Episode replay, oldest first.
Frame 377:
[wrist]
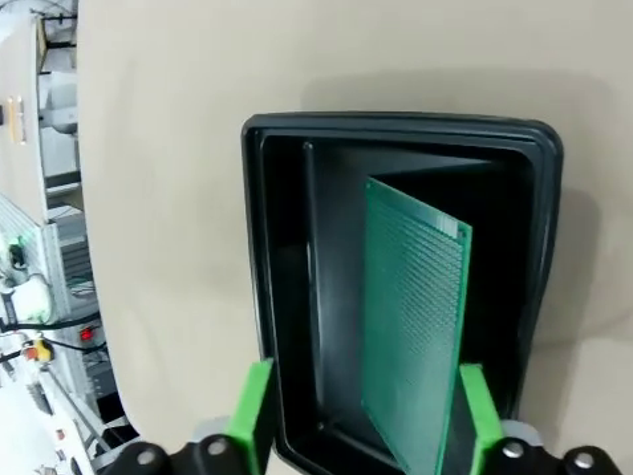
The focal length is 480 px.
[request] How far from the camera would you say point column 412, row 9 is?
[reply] 17.2 centimetres
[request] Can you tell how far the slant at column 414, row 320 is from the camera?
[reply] 16.8 centimetres
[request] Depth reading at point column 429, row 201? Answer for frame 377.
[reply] 18.4 centimetres
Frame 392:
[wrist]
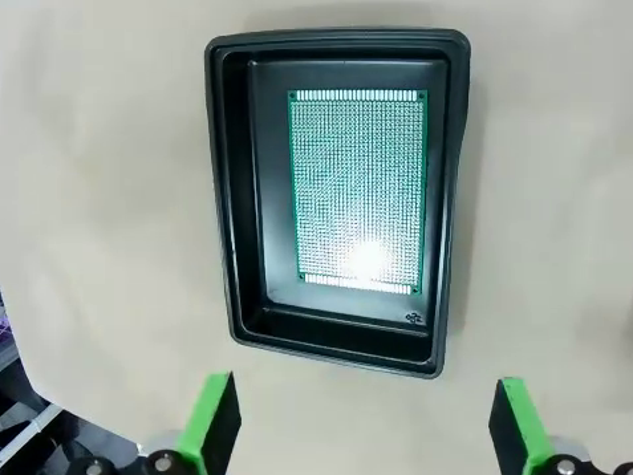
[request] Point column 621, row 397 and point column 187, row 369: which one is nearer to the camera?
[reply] point column 621, row 397
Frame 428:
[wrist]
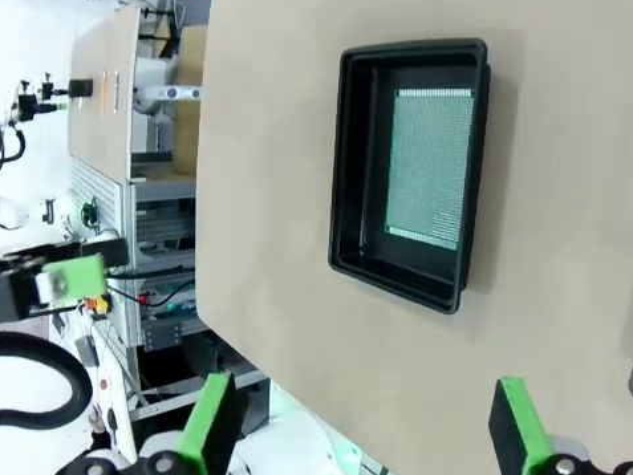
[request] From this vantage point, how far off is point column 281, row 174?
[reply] 50.9 centimetres
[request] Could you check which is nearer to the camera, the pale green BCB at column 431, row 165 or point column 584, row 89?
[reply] point column 584, row 89
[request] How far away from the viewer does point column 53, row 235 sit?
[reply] 216.6 centimetres
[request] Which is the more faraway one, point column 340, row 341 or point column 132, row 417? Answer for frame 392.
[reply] point column 132, row 417
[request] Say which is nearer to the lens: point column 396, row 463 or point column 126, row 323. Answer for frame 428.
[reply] point column 396, row 463
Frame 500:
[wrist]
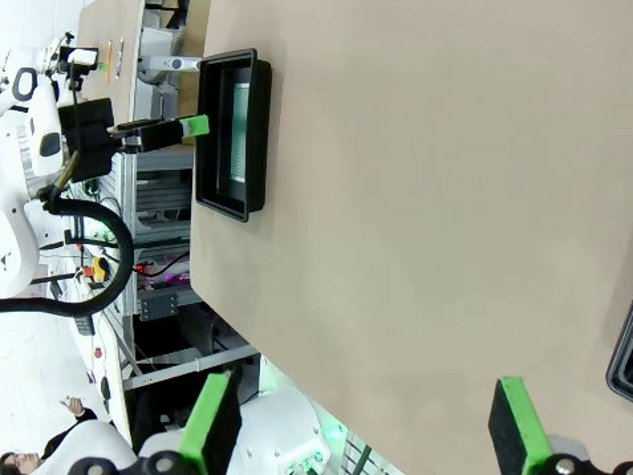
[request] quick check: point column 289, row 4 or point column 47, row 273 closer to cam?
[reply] point column 289, row 4
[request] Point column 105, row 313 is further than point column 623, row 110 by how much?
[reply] 162.5 centimetres
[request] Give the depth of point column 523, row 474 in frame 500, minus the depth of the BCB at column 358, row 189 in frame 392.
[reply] -18.1 centimetres
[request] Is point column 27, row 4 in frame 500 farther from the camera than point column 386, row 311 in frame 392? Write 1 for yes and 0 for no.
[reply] 1
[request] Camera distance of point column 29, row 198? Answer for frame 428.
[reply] 262.8 centimetres
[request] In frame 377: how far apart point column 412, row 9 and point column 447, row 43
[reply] 2.2 centimetres
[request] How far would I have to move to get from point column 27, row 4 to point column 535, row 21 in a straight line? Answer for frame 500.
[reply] 311.7 centimetres
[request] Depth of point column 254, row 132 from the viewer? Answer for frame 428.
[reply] 54.6 centimetres
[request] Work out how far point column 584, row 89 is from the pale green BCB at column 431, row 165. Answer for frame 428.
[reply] 13.2 centimetres
